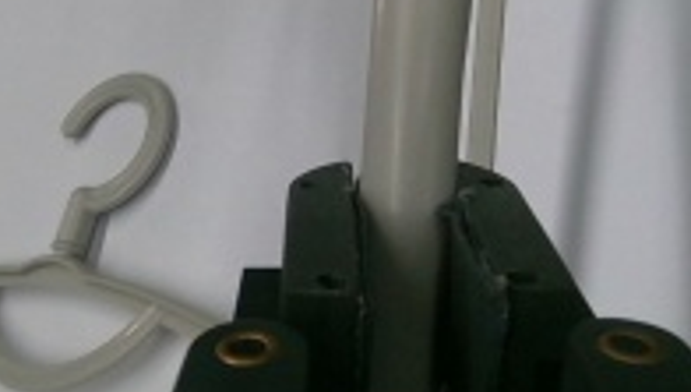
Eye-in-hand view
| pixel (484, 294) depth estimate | 0.082m |
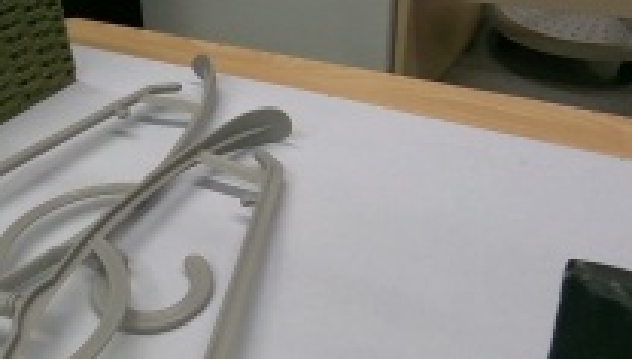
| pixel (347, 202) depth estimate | 0.409m |
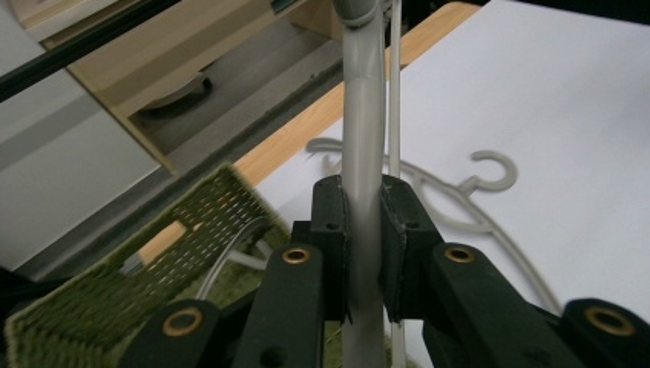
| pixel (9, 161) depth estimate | 1.094m |
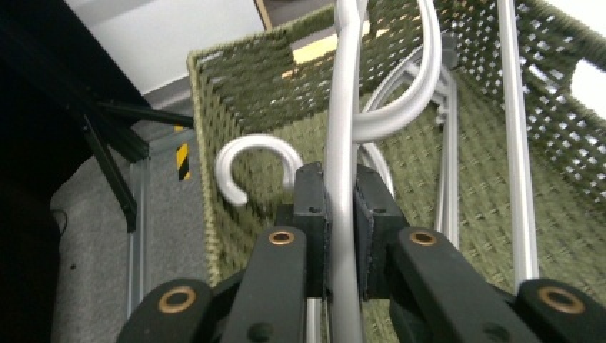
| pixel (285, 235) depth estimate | 0.075m |
